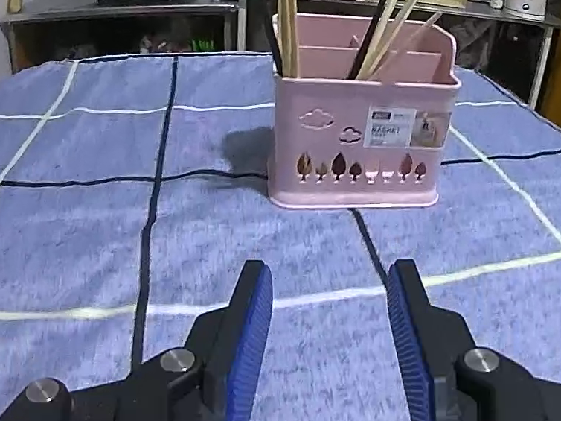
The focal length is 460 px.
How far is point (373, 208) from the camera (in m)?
0.382
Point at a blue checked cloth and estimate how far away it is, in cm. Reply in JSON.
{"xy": [105, 186], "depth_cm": 36.1}
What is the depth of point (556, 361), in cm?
24.4
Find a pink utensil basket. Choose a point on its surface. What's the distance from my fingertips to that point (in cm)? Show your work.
Where the fingertips would meet: at (332, 273), depth ~ 13.1 cm
Pink utensil basket: at (348, 142), depth ~ 35.7 cm
Forward = object depth - fingertip depth = 35.7 - 13.1 = 22.6 cm
Right of the fingertips ~ 1.2 cm
Down from the fingertips ~ -4.4 cm
Distance = sqrt(forward**2 + right**2 + down**2) = sqrt(22.6**2 + 1.2**2 + (-4.4)**2) = 23.1 cm
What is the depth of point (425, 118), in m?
0.355
